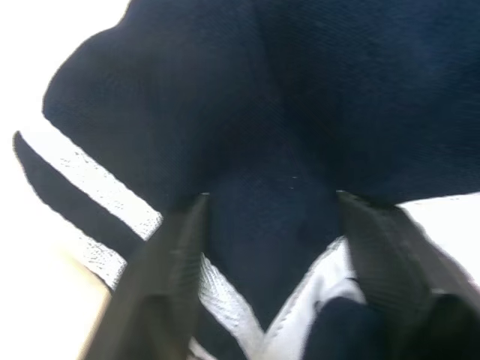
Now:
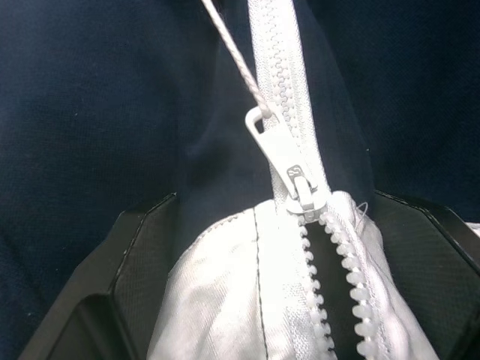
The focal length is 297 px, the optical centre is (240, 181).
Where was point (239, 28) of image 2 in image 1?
out of view
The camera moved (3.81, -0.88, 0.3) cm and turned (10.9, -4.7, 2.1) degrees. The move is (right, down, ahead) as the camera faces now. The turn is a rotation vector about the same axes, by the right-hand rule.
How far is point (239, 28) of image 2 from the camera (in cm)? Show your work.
In image 1: out of view, so can't triangulate
Depth by eye ≈ 9.8 cm
